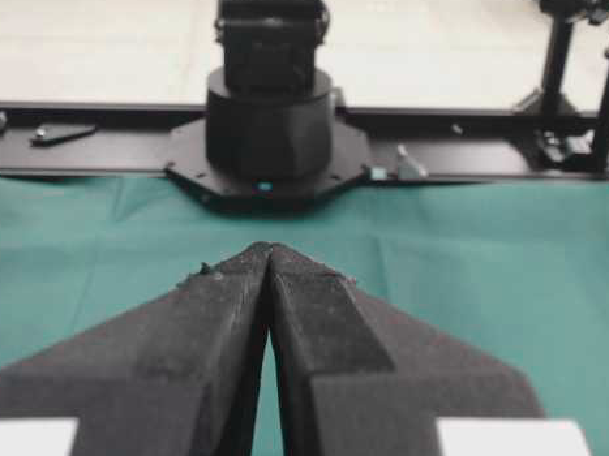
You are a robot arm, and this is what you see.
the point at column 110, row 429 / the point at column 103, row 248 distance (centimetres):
55.1
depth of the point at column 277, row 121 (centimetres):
64.4
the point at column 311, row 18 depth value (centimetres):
62.1
